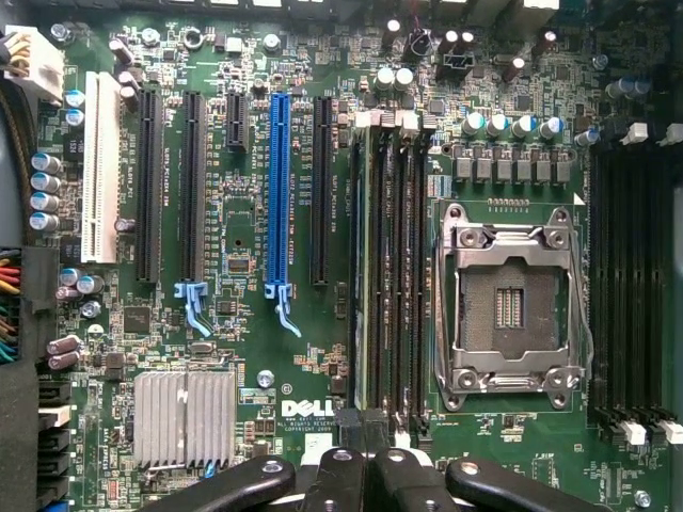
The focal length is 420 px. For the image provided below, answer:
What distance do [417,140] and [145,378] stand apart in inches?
6.69

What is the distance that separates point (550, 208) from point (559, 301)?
48 mm

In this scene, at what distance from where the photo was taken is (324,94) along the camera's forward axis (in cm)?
21.0

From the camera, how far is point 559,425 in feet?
0.708

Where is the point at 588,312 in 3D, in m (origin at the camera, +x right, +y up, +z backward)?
(0.130, -0.027, -0.218)

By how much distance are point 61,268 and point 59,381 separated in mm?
54

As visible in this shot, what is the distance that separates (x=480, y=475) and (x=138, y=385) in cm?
15.6

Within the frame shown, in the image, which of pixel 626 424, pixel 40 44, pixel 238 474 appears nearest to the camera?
pixel 238 474

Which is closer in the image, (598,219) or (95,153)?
(95,153)

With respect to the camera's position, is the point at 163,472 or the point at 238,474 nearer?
the point at 238,474

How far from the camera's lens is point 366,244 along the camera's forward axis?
18.7 centimetres

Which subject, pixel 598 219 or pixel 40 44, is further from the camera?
pixel 598 219

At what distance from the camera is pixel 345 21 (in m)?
0.211

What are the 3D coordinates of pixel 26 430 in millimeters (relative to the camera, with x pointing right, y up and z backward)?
(-126, -68, -166)

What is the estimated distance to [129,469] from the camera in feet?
0.654

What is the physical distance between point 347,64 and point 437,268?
11.2 centimetres

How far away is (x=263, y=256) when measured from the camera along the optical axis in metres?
0.206

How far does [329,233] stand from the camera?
0.674 feet

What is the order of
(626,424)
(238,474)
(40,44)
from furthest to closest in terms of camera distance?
(626,424) → (40,44) → (238,474)

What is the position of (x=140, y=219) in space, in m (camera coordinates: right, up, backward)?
(-0.092, 0.019, -0.193)

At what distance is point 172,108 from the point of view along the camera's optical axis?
0.671 ft

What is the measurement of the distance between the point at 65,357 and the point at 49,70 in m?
0.131

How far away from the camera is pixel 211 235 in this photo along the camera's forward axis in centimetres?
20.5
